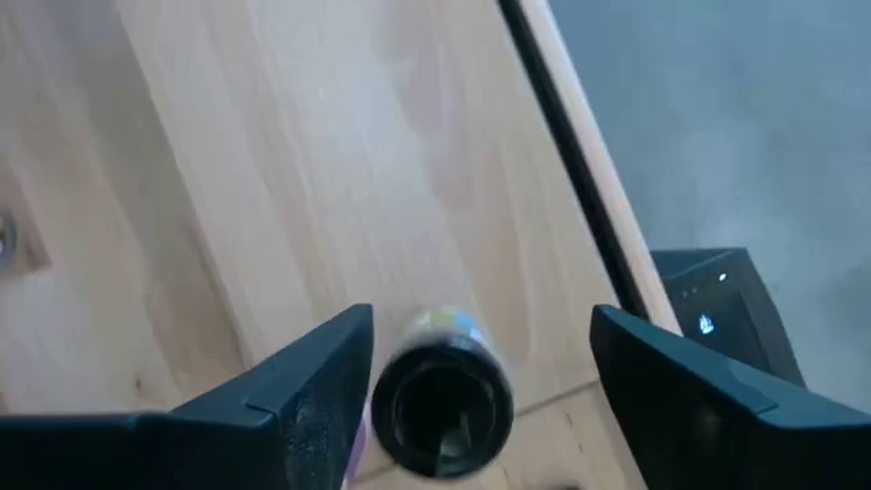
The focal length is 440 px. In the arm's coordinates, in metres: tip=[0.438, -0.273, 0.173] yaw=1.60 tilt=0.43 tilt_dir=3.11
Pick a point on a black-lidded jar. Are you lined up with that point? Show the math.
Black-lidded jar: at (442, 400)
Spot straight below the gripper: (457, 298)
Gap right in the image ≈ -0.010 m
Gap up in the image ≈ -0.028 m
Image right, in the arm's axes = (cos(yaw), sin(yaw)) = (cos(1.60), sin(1.60)) = (-0.029, 1.000)
Image up, in the arm's axes = (-sin(yaw), cos(yaw)) = (-1.000, -0.029)
Move = gap right × image right + gap up × image up = -0.010 × (-0.029, 1.000) + (-0.028) × (-1.000, -0.029) = (0.028, -0.009) m
New position = tip + move = (0.438, -0.273) + (0.028, -0.009) = (0.466, -0.282) m
Distance to move = √(0.028² + (-0.009)²) = 0.029 m
Lined up (within 0.02 m)? 0.029 ≥ 0.02, so no
